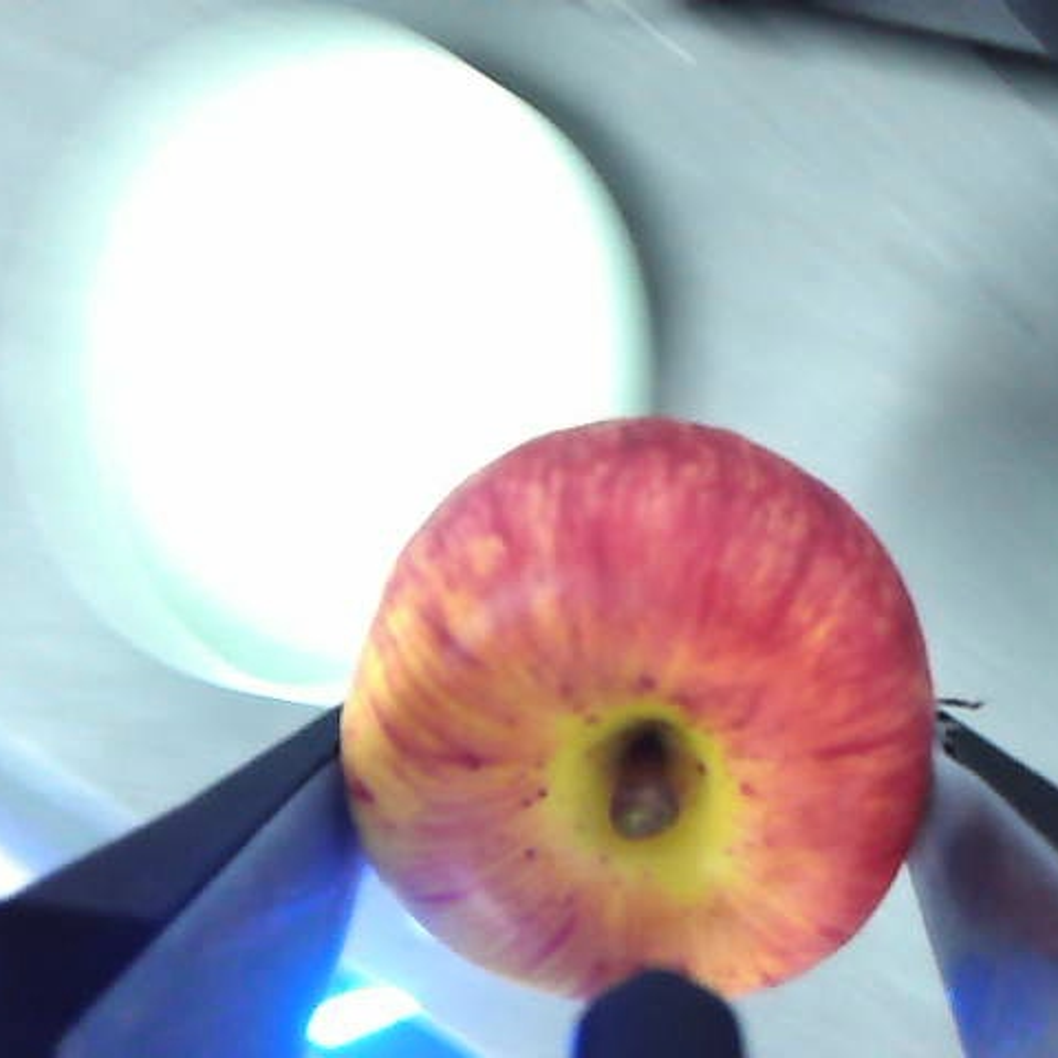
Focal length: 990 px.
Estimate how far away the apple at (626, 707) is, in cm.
11.6
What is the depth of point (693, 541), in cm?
10.5
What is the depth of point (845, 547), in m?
0.112
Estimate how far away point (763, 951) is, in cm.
11.4
